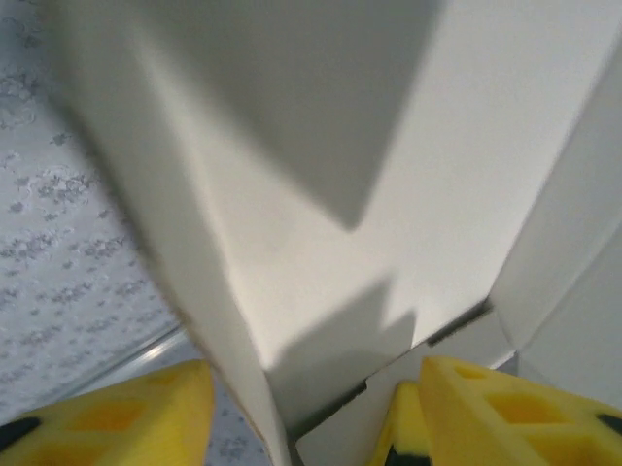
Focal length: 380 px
The point at (x=183, y=369) is how far from the point at (x=397, y=423)? [cm] Tell me briefly.
=> ~11.8 cm
The point at (x=100, y=249) is how far from the point at (x=183, y=399)? [cm] Tell me briefly.
=> ~47.5 cm
The point at (x=481, y=442) is how far from the point at (x=606, y=417)? [cm] Tell me briefly.
=> ~2.1 cm
How far is the point at (x=606, y=417) from me, looking through this camera? [cm] Tell me briefly.
=> Approximately 6.3 cm.
How far off is the point at (x=481, y=442) from whoever took this picture? [cm] Tell me briefly.
=> 6.3 cm, roughly.
Less than 100 cm between the lens and the point at (x=100, y=249)? (yes/no)
=> Yes.
